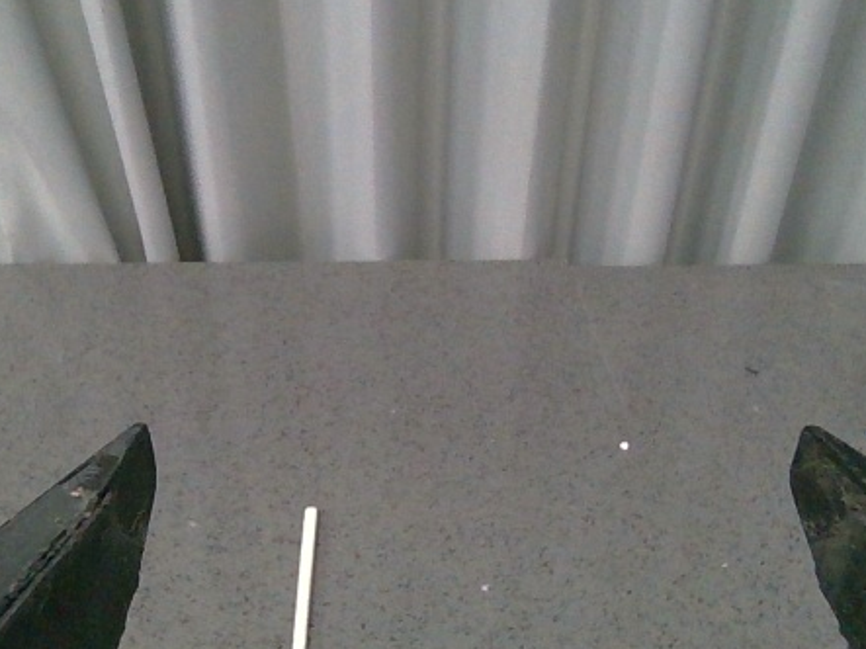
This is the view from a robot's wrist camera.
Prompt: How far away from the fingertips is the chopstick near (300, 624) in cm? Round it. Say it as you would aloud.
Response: thirty-three centimetres

